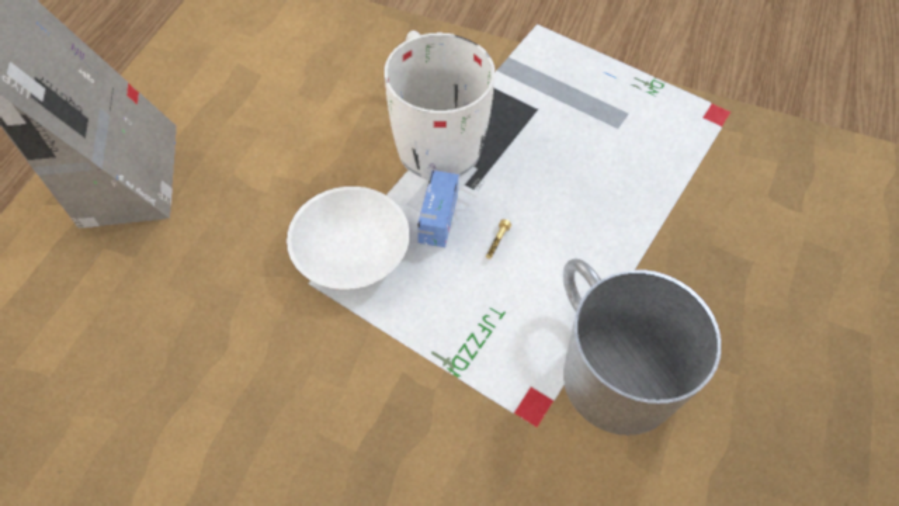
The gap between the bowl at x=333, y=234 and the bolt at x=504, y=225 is 6.7 cm.
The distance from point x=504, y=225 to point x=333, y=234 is 14.9 cm.
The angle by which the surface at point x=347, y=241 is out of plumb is 90°.
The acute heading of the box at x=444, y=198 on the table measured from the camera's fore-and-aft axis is 10°.
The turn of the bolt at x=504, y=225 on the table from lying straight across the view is 65°.
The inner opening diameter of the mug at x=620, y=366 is 9.6 cm.
